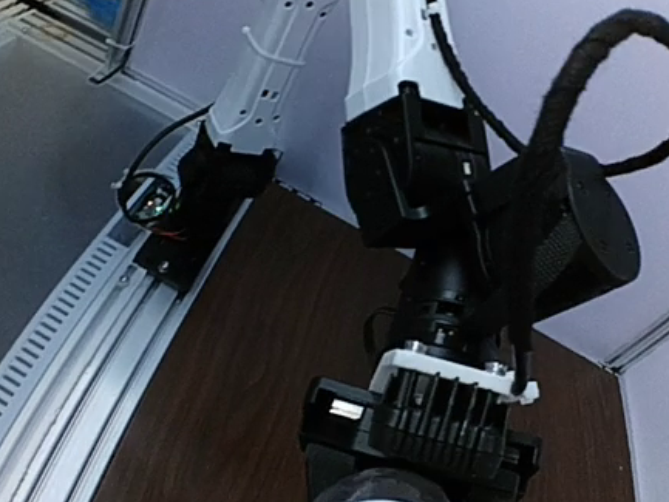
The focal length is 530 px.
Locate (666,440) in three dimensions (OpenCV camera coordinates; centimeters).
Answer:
(53.4, 30.8, 69.0)

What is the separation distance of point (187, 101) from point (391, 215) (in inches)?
22.17

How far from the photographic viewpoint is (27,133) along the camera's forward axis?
56.5 centimetres

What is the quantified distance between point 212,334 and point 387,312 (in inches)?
9.15

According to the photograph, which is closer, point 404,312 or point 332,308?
point 404,312

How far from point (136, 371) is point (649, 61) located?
693mm

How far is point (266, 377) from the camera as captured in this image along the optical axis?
52.6 cm

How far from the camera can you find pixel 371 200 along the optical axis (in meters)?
0.282

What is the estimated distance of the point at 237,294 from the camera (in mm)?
576

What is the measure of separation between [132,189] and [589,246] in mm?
540

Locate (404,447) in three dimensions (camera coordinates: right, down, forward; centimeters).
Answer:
(1.9, 5.5, 13.8)

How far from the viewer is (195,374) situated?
1.606ft

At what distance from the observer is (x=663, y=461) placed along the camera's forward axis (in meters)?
0.673

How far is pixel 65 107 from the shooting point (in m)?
0.625

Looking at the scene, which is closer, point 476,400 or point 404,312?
point 476,400

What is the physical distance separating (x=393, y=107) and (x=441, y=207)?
0.061m

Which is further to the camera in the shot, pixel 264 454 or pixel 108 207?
pixel 108 207

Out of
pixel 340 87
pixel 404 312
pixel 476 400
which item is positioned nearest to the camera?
pixel 476 400

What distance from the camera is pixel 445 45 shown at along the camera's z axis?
0.959 feet

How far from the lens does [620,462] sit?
68.8cm

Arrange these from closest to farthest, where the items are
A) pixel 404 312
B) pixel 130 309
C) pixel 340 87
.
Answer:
pixel 404 312, pixel 130 309, pixel 340 87

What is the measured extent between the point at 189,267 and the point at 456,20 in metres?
0.433

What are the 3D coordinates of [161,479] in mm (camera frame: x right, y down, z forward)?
(-151, 195, 406)
